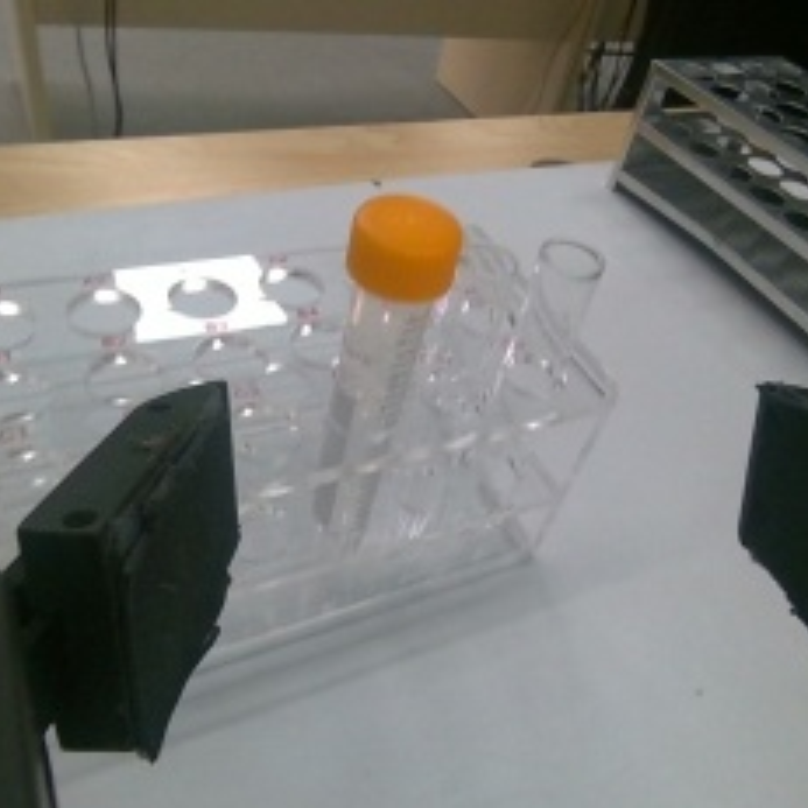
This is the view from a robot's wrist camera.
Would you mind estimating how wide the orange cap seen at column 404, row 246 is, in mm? 20
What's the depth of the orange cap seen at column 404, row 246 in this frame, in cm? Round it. 14
